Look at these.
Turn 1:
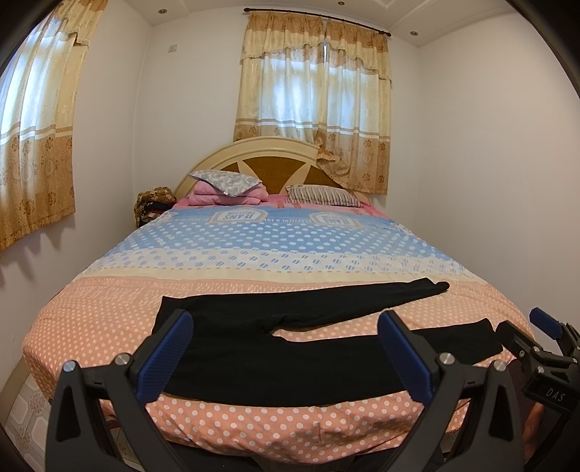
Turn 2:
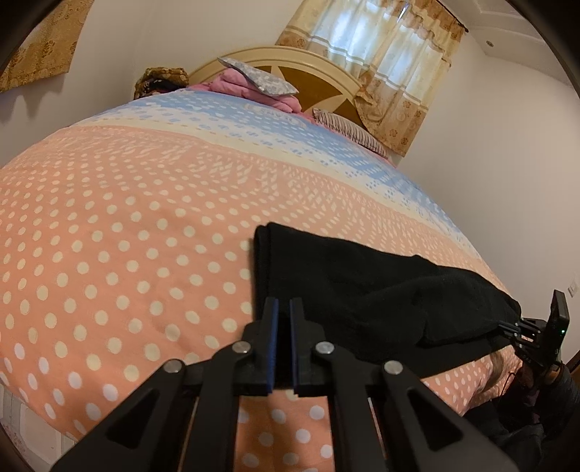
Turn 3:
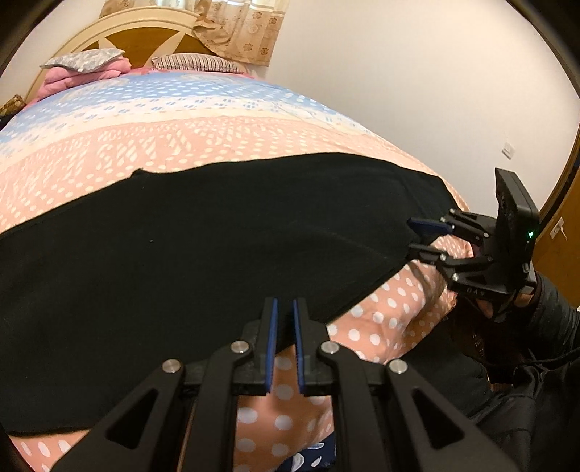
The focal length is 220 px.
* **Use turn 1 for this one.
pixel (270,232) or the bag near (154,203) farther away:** The bag near (154,203).
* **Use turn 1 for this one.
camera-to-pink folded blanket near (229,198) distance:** 1.49 meters.
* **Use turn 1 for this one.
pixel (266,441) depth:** 0.23 meters.
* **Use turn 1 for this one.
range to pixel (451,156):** 1.48 meters.
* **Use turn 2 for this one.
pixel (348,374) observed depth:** 0.06 meters.
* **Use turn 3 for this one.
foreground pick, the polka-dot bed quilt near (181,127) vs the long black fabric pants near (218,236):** The long black fabric pants.
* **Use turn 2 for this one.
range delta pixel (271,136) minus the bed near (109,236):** 0.38 meters.
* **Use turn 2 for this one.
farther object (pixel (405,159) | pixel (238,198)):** Pixel (405,159).
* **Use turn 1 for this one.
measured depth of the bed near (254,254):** 0.78 meters.
